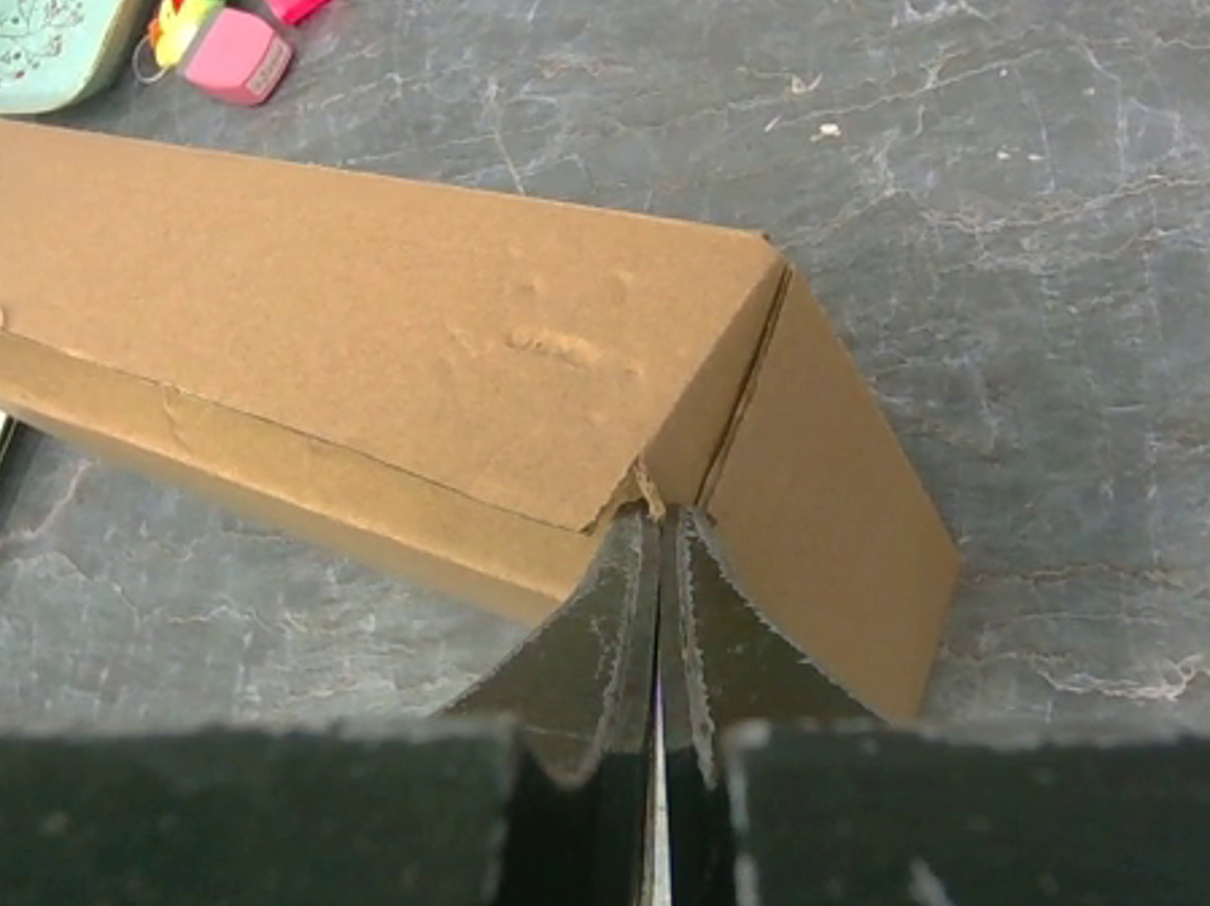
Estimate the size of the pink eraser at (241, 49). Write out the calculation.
True size ≈ 4.4 cm
Opposite edges: (218, 97), (258, 18)
Size in the image = √((258 - 218)² + (97 - 18)²) = 89 px
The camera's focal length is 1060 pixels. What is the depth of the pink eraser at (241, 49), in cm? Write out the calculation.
Depth = focal length × true size / size in the image = 1060 × 4.4 / 89 = 52.4 cm
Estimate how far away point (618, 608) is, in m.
0.104
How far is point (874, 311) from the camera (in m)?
0.351
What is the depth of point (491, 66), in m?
0.466
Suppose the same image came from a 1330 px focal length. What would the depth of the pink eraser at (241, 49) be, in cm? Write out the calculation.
Depth = focal length × true size / size in the image = 1330 × 4.4 / 89 = 65.8 cm
